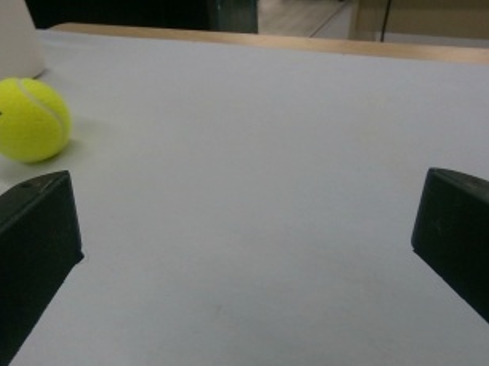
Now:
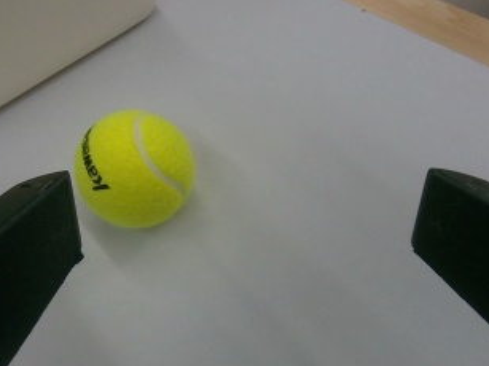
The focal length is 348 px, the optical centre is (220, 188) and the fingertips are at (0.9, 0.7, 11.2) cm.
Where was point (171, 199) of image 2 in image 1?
[50, 123]
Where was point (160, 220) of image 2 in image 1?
[48, 149]
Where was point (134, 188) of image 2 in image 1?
[20, 110]
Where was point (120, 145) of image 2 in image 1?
[8, 87]
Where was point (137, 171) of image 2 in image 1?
[21, 98]
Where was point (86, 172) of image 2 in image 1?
out of view
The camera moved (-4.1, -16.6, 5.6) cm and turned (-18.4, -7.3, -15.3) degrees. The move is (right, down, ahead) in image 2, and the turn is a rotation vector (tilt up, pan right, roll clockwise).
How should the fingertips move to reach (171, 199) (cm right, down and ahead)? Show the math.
Match in image 1: (50, 123)
Lens distortion: small
Corrected for the turn = (50, 123) rotated by (18.4, 7.3, 15.3) degrees = (123, -39)
Parallax in y = -39 − 199 = -238 px
Pixels from centre = -39 − 188 = -227 px
Depth = (focal length × move down − pixels from centre × move ahead) / parallax = (348 × (-16.6) − (-227) × 5.6) / (-238) = (-5776.8 − (-1271.2)) / (-238) = -4505.6 / (-238) = 18.9 cm
Right of the camera = (x − centre x) × depth / focal length = (171 − 220) × 18.9 / 348 = -2.7 cm
Down from the camera = (y − centre y) × depth / focal length = (199 − 188) × 18.9 / 348 = 0.6 cm
Offset = (right, down, depth) − fingertips = (-2.7, 0.6, 18.9) − (0.9, 0.7, 11.2) = (-3.6, -0.1, 7.7) cm
Between the fingers? no
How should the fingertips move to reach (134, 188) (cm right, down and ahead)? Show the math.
Match in image 1: (20, 110)
Lens distortion: small
Corrected for the turn = (20, 110) rotated by (18.4, 7.3, 15.3) degrees = (94, -63)
Parallax in y = -63 − 188 = -251 px
Pixels from centre = -63 − 188 = -251 px
Depth = (focal length × move down − pixels from centre × move ahead) / parallax = (348 × (-16.6) − (-251) × 5.6) / (-251) = (-5776.8 − (-1405.6)) / (-251) = -4371.2 / (-251) = 17.4 cm
Right of the camera = (x − centre x) × depth / focal length = (134 − 220) × 17.4 / 348 = -4.3 cm
Down from the camera = (y − centre y) × depth / focal length = (188 − 188) × 17.4 / 348 = 0.0 cm
Offset = (right, down, depth) − fingertips = (-4.3, 0.0, 17.4) − (0.9, 0.7, 11.2) = (-5.2, -0.7, 6.2) cm
Between the fingers? no
